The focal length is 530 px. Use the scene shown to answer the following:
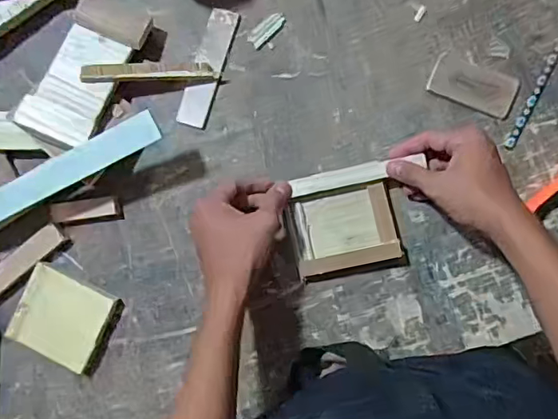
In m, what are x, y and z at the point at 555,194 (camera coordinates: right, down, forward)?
(0.283, -0.016, 0.566)

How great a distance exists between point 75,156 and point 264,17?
25.3 centimetres

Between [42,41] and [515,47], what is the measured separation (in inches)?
20.40

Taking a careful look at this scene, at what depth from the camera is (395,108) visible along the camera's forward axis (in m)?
0.582

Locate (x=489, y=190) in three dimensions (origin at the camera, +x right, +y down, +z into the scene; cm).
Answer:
(18.5, -1.7, 48.1)

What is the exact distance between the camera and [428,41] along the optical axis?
58.2 cm

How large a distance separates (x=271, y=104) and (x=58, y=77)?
0.230 metres

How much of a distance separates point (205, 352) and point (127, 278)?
200 mm

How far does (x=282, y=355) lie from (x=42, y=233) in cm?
29.9

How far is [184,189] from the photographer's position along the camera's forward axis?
589mm

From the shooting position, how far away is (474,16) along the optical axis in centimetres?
57.6

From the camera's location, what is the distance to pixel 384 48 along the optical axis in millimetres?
584

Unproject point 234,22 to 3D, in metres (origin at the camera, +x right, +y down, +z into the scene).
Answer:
(-0.050, -0.205, 0.576)

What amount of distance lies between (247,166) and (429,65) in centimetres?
22.5

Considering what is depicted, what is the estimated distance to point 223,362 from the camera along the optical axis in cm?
43.3

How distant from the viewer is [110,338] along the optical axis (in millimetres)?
589

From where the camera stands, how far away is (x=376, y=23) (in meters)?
0.586

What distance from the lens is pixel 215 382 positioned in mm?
422
